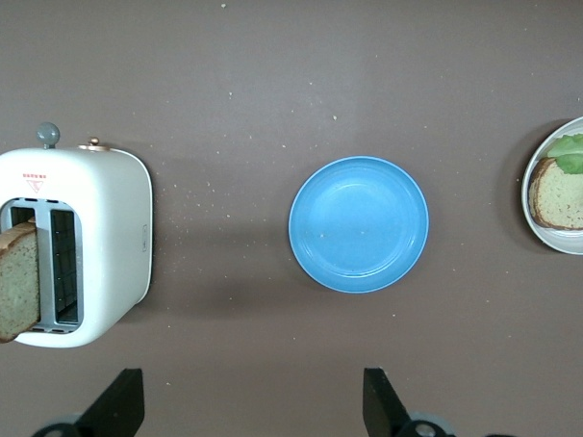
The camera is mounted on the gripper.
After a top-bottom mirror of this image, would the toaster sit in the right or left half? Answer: left
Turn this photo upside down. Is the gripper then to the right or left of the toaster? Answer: left
